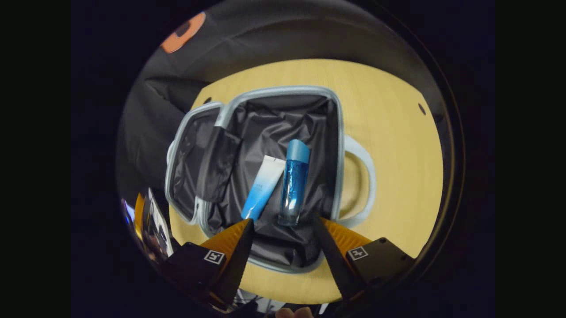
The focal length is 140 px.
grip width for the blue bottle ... 35 mm
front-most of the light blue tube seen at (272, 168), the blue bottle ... the blue bottle
